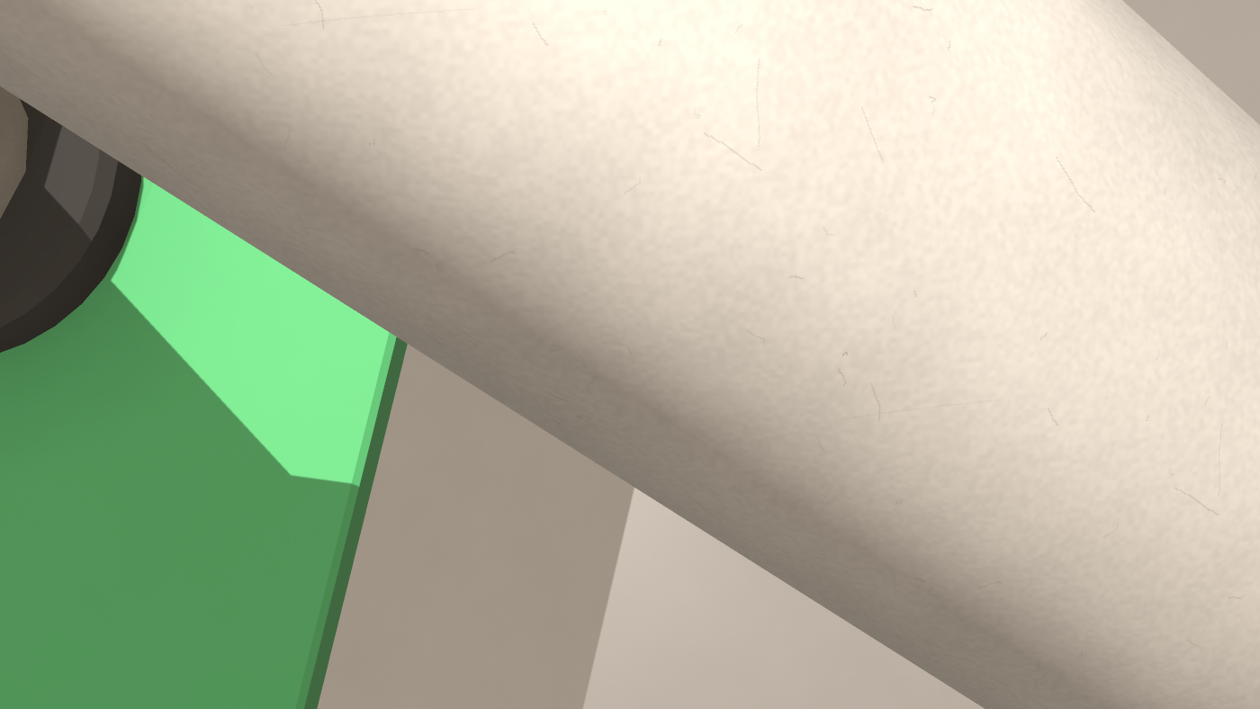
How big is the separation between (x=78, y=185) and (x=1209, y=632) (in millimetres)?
422

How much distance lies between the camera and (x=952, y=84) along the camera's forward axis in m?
0.170

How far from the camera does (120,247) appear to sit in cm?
59.3

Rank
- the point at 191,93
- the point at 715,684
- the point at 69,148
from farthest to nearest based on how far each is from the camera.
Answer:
the point at 715,684 > the point at 69,148 > the point at 191,93

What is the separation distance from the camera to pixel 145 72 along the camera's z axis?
15.5 cm

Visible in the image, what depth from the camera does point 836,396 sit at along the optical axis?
0.176 metres

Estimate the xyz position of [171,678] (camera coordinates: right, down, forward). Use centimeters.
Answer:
(-12.3, 8.7, 58.5)

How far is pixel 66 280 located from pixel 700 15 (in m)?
0.437

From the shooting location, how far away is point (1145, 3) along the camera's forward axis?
1509 millimetres

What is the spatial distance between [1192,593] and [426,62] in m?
0.087

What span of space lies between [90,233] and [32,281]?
1.9 cm

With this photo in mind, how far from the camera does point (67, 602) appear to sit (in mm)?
587

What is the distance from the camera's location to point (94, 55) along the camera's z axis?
0.155 m

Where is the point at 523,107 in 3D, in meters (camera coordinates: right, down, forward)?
(-0.008, -0.018, 0.158)

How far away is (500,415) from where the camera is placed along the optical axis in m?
1.475

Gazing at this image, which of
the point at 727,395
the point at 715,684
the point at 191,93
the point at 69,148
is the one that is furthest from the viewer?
the point at 715,684

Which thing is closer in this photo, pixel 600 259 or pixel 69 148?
pixel 600 259

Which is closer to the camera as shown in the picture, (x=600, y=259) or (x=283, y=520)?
(x=600, y=259)

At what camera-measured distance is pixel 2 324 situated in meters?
0.565

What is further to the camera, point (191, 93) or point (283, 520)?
point (283, 520)

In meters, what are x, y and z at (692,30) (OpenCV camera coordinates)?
(0.005, -0.024, 0.159)

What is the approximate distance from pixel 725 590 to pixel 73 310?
2.986 feet

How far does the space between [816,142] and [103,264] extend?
450 millimetres
